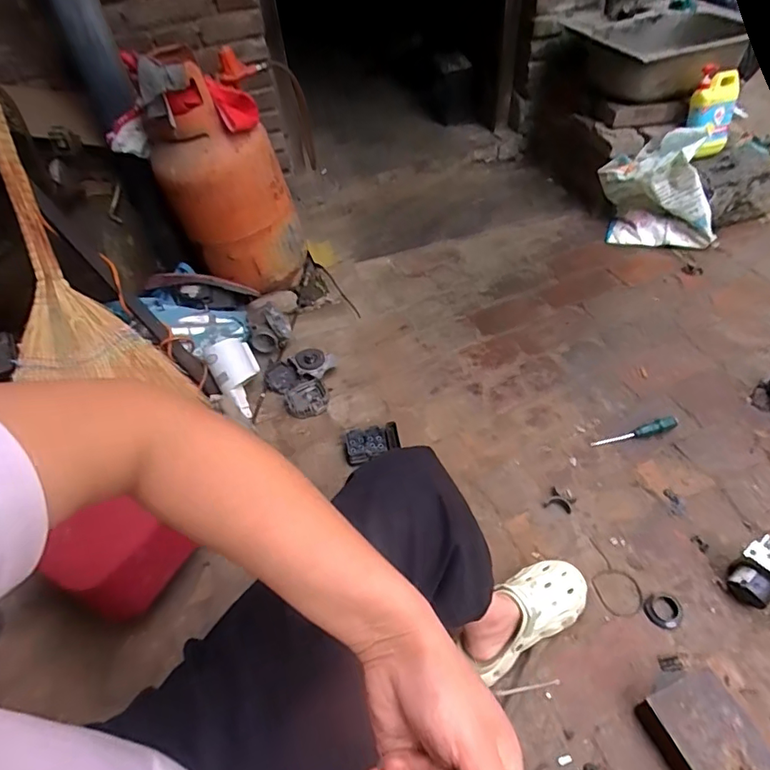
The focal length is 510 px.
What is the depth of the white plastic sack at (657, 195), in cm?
148.6
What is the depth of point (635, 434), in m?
1.11
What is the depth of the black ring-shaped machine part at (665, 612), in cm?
88.7
